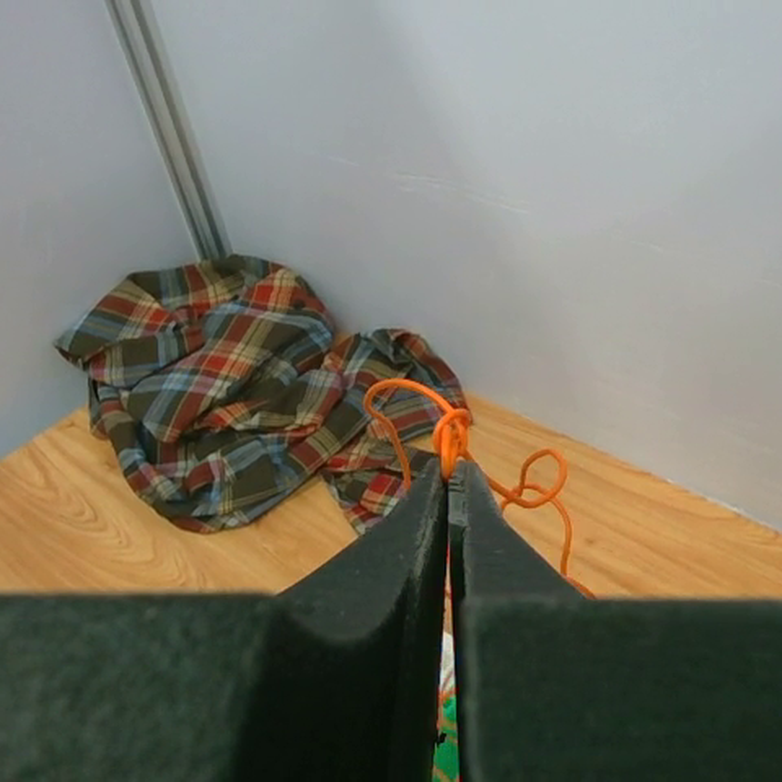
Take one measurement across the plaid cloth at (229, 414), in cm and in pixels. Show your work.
Physical size ≈ 28.8 cm
Opposite edges: (159, 513), (315, 296)
Apparent size = √((315 - 159)² + (513 - 296)²) = 267 px
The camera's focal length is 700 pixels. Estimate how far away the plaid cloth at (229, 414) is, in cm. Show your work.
Depth = focal length × physical size / apparent size = 700 × 28.8 / 267 = 75.5 cm
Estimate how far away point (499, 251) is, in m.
0.608
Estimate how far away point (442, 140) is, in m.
0.570
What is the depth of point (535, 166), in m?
0.532
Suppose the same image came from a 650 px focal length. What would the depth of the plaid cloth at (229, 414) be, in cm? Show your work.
Depth = focal length × physical size / apparent size = 650 × 28.8 / 267 = 70.1 cm
